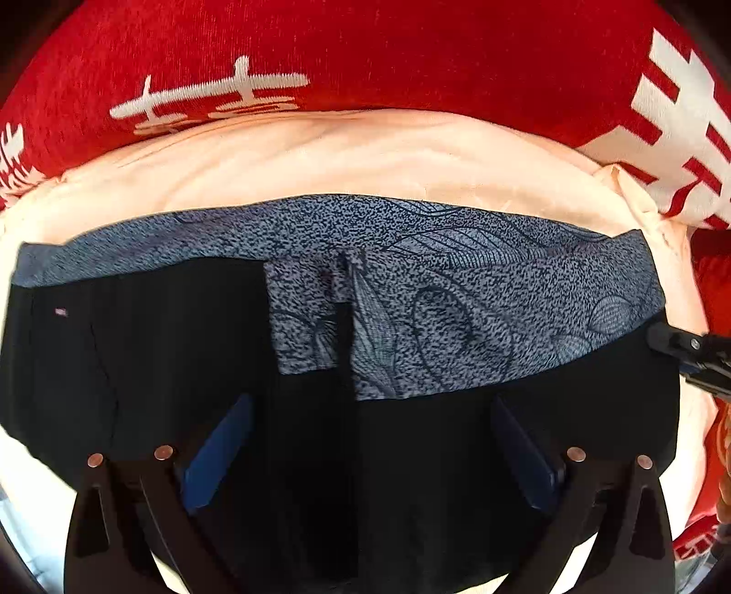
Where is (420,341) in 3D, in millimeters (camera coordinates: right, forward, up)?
(23, 123, -15)

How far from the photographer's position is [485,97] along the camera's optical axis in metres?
0.138

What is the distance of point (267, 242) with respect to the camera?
0.135 metres

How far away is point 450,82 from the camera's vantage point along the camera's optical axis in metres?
0.131

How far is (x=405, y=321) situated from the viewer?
0.406ft

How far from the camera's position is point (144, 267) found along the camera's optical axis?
0.136 m

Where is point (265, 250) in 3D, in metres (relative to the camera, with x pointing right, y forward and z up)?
(-0.052, 0.136, 0.029)

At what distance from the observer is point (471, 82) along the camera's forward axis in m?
0.128

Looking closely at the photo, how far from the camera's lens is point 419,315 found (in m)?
0.124

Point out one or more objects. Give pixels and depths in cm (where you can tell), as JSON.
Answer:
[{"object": "pants", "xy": [457, 320], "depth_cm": 12.4}, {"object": "peach cloth", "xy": [366, 156]}]

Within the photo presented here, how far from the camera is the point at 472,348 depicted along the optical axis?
0.404 ft

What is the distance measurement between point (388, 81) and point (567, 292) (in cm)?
16.6
